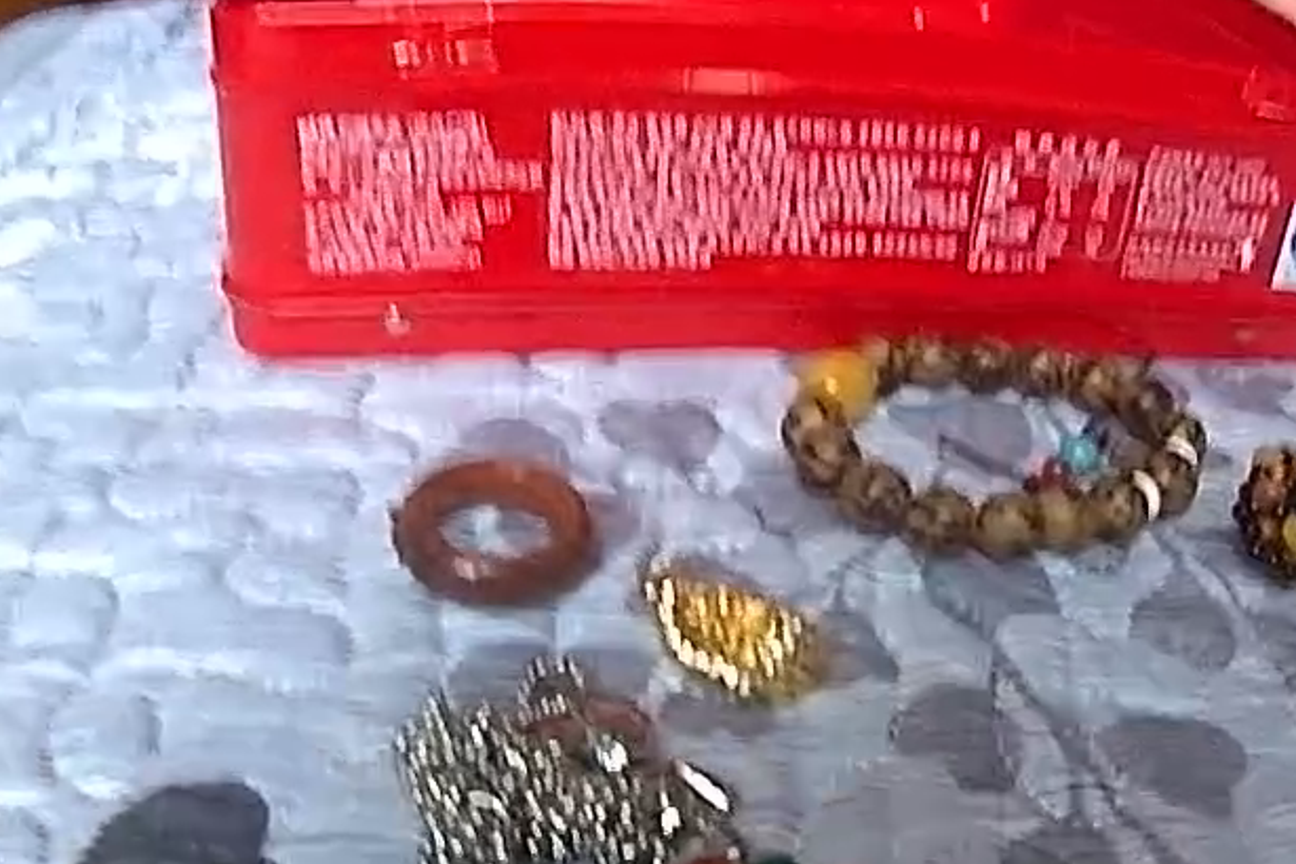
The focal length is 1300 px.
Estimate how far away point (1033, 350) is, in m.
0.240
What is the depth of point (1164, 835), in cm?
15.8
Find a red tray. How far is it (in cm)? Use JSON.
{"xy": [534, 87], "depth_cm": 20.8}
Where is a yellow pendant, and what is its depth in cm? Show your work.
Pixel: (719, 629)
Edges: (644, 595), (819, 677)
Apparent span = √((819 − 644)² + (677 − 595)²) = 193 px
Actual span ≈ 2.8 cm
Depth = focal length × actual span / apparent span = 1300 × 2.8 / 193 = 18.9 cm
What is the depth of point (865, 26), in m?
0.206
